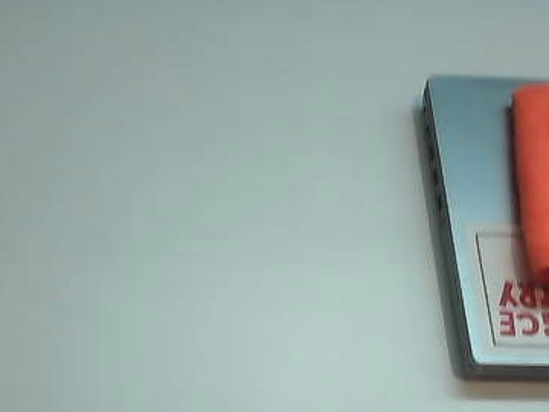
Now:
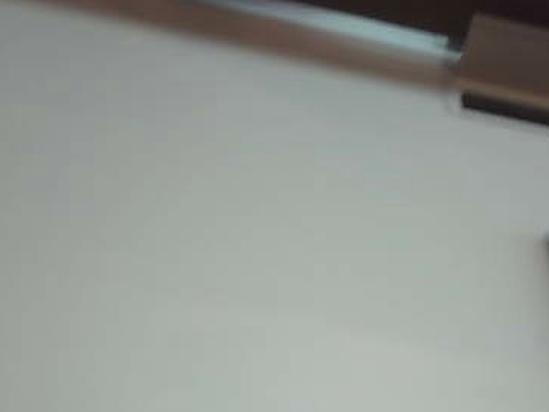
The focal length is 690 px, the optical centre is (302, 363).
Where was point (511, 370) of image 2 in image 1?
[371, 272]
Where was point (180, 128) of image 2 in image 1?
[54, 42]
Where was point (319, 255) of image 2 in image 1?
[204, 181]
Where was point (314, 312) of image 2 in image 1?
[204, 248]
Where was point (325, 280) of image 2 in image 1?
[211, 209]
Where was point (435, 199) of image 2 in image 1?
[310, 79]
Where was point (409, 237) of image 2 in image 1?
[285, 137]
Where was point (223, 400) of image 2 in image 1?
[138, 356]
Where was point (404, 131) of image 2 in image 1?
out of view
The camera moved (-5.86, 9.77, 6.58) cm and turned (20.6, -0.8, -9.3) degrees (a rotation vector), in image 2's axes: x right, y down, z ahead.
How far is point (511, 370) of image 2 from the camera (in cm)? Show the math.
In image 1: (371, 272)
Lens distortion: small
Corrected for the turn = (371, 272) rotated by (-20.6, 0.8, 9.3) degrees = (376, 536)
Parallax in y = 536 − 370 = 166 px
Pixels from centre = 536 − 363 = 173 px
Depth = (focal length × move down − pixels from centre × move ahead) ÷ parallax = (690 × 9.77 − 173 × 6.58) ÷ 166 = (6741.3 − 1138.34) ÷ 166 = 5602.96 ÷ 166 = 33.8 cm
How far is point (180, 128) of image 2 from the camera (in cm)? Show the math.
In image 1: (54, 42)
Lens distortion: small
Corrected for the turn = (54, 42) rotated by (-20.6, 0.8, 9.3) degrees = (119, 280)
Parallax in y = 280 − 128 = 152 px
Pixels from centre = 280 − 363 = -83 px
Depth = (focal length × move down − pixels from centre × move ahead) ÷ parallax = (690 × 9.77 − (-83) × 6.58) ÷ 152 = (6741.3 − (-546.14)) ÷ 152 = 7287.44 ÷ 152 = 47.9 cm
